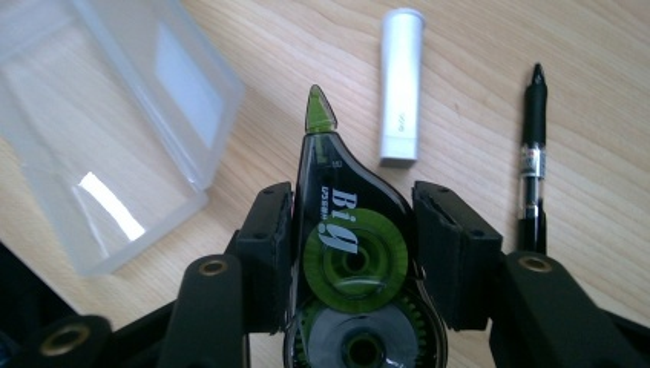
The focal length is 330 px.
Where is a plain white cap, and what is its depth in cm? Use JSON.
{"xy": [402, 83], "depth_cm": 18.4}
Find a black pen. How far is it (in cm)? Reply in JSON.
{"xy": [532, 152], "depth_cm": 18.4}
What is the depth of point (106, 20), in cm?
22.6
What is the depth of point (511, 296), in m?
0.062
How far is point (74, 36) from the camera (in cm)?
22.4
